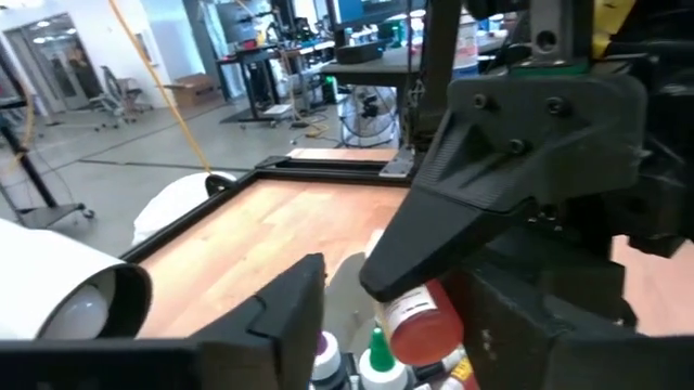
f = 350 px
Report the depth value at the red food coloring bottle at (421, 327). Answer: 8.6cm.
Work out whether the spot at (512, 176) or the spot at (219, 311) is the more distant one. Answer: The spot at (219, 311).
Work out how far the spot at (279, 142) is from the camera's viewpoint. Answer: 353.9cm.
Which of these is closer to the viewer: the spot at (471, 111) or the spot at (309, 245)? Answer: The spot at (471, 111).
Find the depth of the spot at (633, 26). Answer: 10.1cm.
